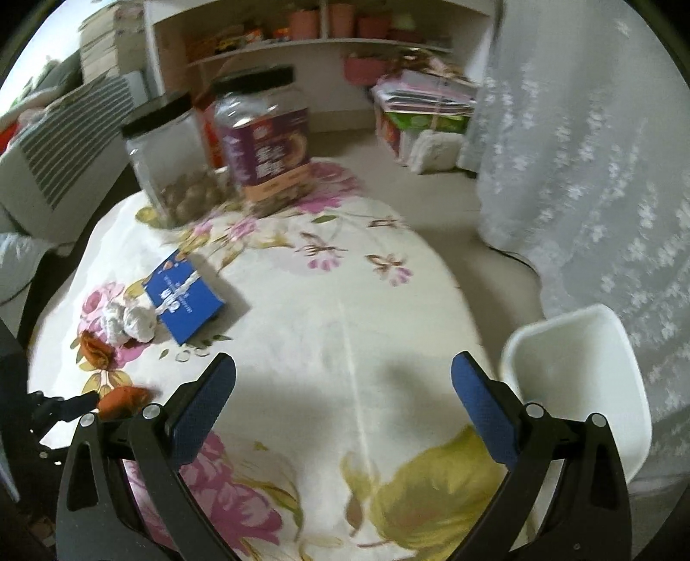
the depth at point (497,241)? about 56.4cm
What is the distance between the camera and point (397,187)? about 77.4cm
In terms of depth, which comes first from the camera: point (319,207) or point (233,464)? point (233,464)
